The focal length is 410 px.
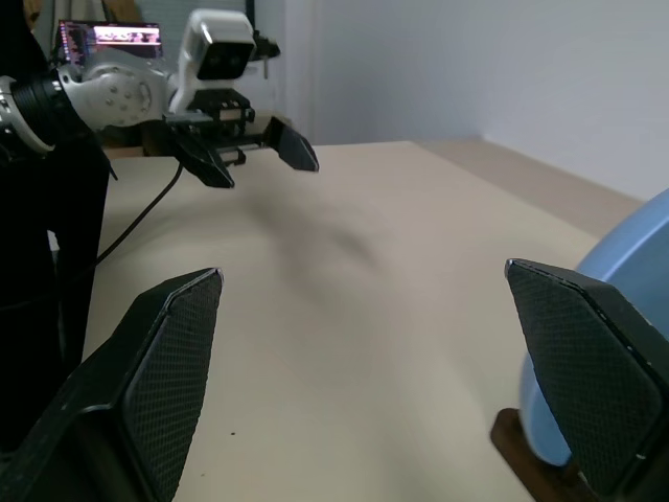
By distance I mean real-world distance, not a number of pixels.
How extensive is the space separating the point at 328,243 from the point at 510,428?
0.263 meters

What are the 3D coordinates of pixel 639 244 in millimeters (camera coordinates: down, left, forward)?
(-3, -112, 148)

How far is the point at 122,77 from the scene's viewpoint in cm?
34.1

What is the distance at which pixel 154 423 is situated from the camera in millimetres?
63

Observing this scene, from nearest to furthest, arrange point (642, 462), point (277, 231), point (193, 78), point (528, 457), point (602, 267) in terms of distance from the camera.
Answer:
point (642, 462), point (602, 267), point (528, 457), point (193, 78), point (277, 231)

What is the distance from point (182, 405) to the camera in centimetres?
7.4

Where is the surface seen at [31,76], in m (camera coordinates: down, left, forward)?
(-0.148, 0.252, 0.342)

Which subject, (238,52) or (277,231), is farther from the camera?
(277,231)

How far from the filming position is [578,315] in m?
0.074

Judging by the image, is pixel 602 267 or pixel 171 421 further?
pixel 602 267

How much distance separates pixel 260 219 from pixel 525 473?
372 mm

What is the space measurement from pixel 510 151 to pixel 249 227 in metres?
0.640

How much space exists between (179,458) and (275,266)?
1.131 feet

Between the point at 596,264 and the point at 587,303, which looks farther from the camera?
the point at 596,264

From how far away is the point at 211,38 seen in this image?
29.1 centimetres

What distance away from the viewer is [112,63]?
341mm

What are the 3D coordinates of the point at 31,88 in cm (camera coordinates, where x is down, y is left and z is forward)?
(-13.6, 24.7, 33.6)

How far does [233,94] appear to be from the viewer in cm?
35.5

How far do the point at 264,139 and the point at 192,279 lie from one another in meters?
0.315

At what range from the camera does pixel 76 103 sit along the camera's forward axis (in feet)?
1.123

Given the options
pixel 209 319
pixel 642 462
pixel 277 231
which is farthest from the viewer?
pixel 277 231

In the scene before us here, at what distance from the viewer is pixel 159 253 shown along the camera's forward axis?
429 millimetres
